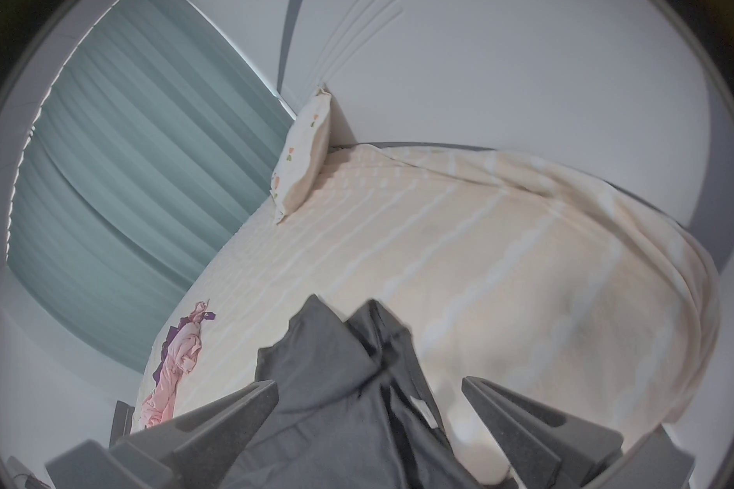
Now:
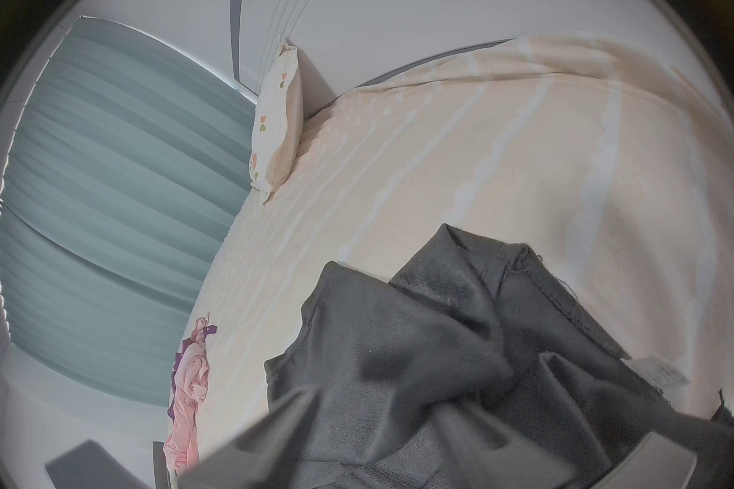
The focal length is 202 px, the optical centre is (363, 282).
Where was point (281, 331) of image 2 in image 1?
[270, 333]
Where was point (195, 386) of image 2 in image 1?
[186, 359]
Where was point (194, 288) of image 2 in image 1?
[195, 270]
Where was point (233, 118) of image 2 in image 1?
[268, 124]
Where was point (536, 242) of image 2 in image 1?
[414, 327]
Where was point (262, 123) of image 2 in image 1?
[290, 153]
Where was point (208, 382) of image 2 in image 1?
[197, 358]
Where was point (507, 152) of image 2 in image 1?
[428, 261]
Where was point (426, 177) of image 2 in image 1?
[379, 262]
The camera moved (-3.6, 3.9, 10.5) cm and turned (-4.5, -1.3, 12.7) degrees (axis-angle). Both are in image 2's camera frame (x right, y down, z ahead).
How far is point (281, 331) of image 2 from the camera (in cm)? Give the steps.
Match in image 1: (270, 333)
Lens distortion: too large to triangulate
Estimated depth: about 21.2 cm
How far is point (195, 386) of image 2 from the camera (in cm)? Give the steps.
Match in image 1: (186, 359)
Lens distortion: too large to triangulate
Estimated depth: about 34.6 cm
